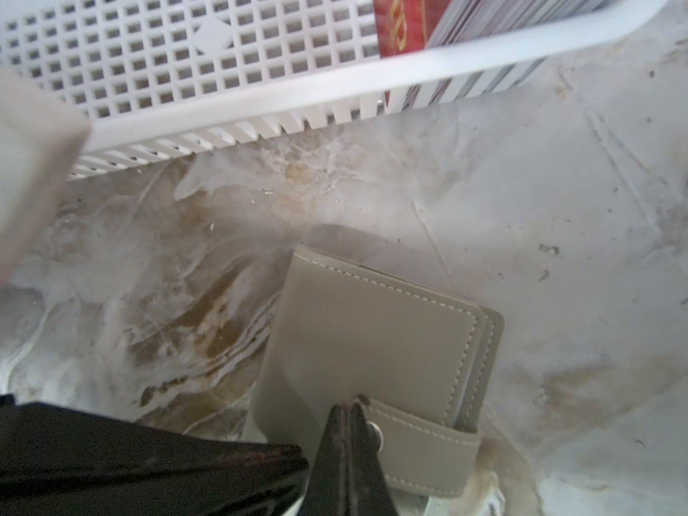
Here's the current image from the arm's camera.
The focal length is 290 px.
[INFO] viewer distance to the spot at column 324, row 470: 3 inches
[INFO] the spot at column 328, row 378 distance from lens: 4 inches
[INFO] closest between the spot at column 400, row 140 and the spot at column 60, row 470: the spot at column 60, row 470
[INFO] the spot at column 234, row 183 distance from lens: 5 inches
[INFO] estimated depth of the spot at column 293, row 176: 5 inches
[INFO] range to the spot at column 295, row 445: 4 inches
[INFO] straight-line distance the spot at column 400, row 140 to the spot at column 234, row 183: 3 inches
